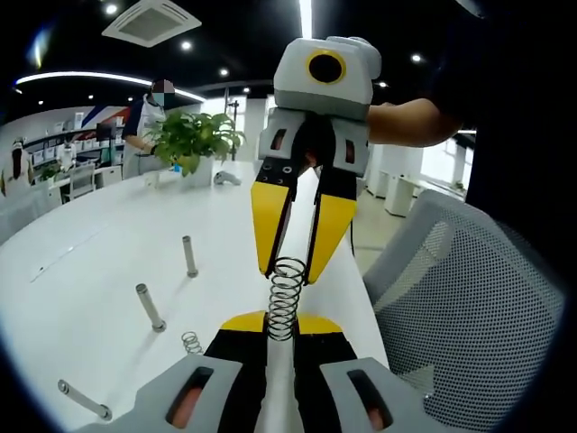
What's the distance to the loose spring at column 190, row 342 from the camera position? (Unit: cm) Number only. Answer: 13.9
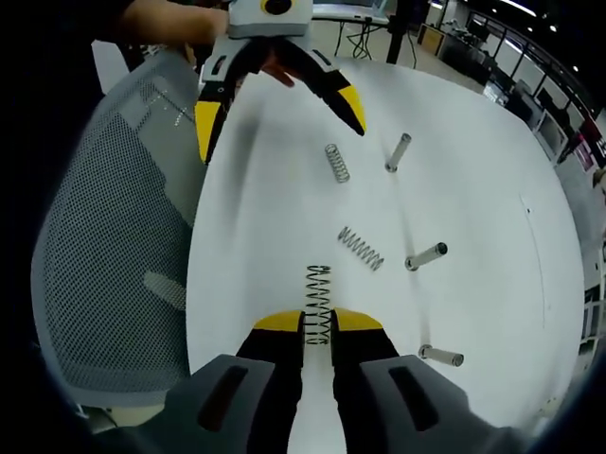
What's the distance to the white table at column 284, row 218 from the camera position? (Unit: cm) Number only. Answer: 20.6
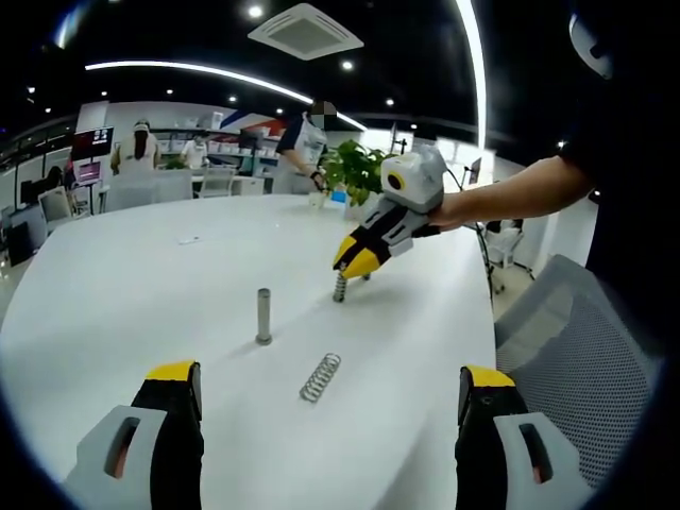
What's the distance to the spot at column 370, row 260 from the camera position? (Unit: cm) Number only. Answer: 26.8
